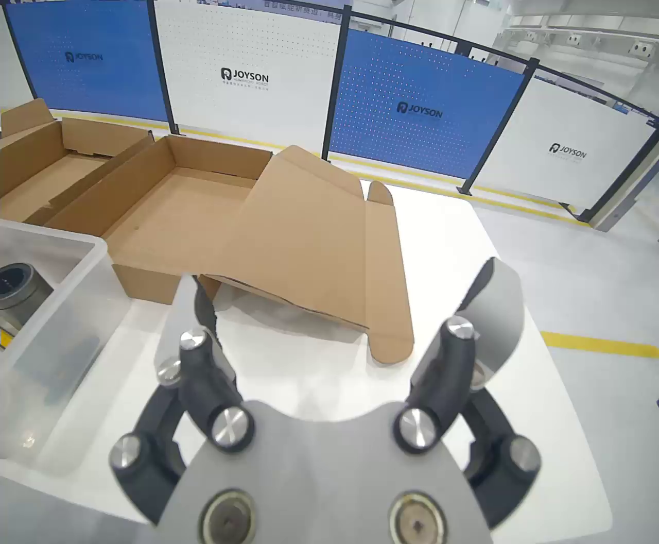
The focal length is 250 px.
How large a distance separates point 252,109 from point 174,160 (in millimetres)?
2084

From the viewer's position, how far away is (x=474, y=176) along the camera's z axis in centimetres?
240.2

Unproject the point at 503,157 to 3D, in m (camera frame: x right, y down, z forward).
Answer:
(1.635, -0.978, 2.254)

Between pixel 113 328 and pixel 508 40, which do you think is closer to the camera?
pixel 113 328

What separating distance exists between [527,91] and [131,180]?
270.6cm

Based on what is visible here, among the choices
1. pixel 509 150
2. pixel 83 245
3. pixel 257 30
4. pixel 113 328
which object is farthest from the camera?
pixel 509 150

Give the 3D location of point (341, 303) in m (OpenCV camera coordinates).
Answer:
(0.015, 0.052, 0.312)

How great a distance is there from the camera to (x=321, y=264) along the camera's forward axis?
34.0cm

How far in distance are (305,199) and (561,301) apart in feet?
6.516

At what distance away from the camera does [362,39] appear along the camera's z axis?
5.764 ft

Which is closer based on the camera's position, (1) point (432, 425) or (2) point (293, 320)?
(1) point (432, 425)

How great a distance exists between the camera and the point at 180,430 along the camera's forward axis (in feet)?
0.697

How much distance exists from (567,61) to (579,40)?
198mm

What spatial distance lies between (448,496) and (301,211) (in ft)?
1.222

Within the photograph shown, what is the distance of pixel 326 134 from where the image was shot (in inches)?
89.31

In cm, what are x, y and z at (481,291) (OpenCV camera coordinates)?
(5.1, 1.0, 8.1)

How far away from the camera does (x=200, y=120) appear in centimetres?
226.5

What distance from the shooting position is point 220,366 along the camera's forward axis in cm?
7.9

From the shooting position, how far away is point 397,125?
216.9 centimetres

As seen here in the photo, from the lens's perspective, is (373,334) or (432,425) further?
(373,334)

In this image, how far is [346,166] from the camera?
238.2 centimetres

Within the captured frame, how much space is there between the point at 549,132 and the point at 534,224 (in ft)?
2.679

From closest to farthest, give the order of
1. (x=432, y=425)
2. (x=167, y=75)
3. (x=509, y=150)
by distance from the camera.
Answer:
1. (x=432, y=425)
2. (x=167, y=75)
3. (x=509, y=150)
